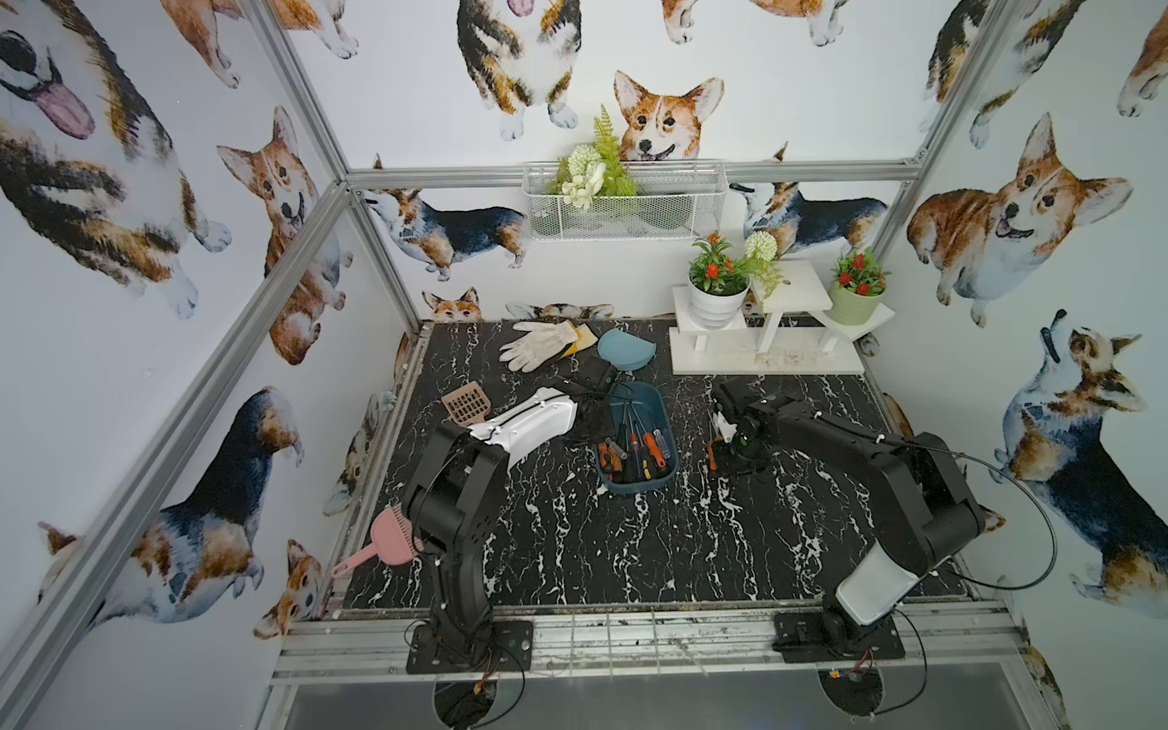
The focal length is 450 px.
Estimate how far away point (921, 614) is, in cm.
79.6
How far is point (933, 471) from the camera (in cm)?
51.3
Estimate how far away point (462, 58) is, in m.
0.799
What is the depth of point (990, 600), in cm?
82.3
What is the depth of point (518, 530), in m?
0.885
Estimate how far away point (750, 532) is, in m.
0.875
